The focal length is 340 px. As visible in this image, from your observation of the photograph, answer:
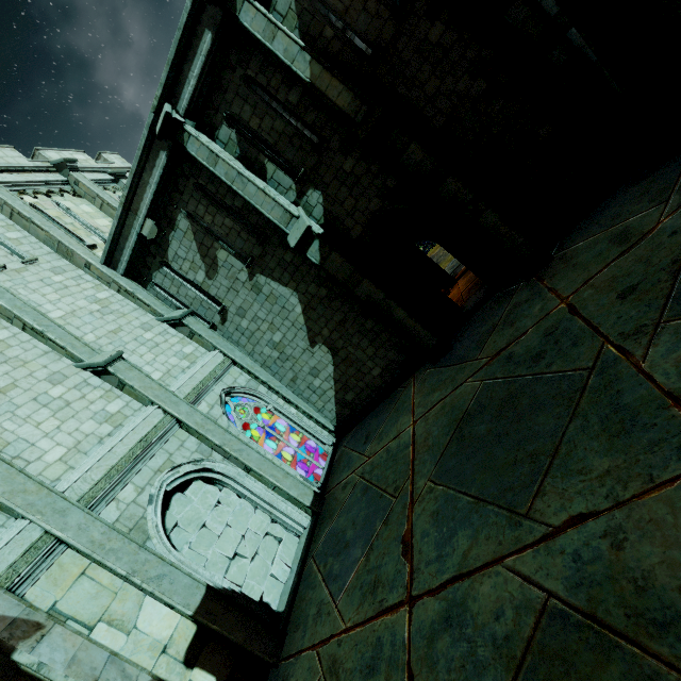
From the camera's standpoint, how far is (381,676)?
4.60 metres

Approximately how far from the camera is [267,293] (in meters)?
11.2

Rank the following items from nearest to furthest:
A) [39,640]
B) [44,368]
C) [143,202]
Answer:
[39,640] → [44,368] → [143,202]

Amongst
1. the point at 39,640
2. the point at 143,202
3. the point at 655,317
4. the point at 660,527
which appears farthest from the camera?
the point at 143,202

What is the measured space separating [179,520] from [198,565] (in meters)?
1.11

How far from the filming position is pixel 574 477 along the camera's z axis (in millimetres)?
4133

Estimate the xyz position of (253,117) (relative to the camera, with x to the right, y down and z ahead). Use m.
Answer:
(-2.31, -5.93, 9.06)

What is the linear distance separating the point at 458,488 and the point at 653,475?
9.12 feet

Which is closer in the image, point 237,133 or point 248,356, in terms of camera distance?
point 237,133

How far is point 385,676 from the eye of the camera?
14.9 ft

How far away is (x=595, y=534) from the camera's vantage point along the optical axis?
3.54 m

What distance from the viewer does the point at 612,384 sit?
4.51m

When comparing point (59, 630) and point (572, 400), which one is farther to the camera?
point (59, 630)

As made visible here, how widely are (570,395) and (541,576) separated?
97.2 inches

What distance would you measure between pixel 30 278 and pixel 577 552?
14.2 metres

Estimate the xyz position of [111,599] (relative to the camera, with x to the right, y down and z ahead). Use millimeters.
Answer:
(-4162, 4702, 6180)

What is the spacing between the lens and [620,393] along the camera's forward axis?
4328 mm

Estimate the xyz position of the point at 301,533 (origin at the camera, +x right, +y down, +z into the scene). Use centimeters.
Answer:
(-109, 543, 957)

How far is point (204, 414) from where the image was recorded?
9.61 m

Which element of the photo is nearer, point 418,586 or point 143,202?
point 418,586

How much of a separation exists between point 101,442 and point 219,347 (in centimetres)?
462

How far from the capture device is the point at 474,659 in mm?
3750

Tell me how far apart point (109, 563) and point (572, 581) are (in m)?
7.34
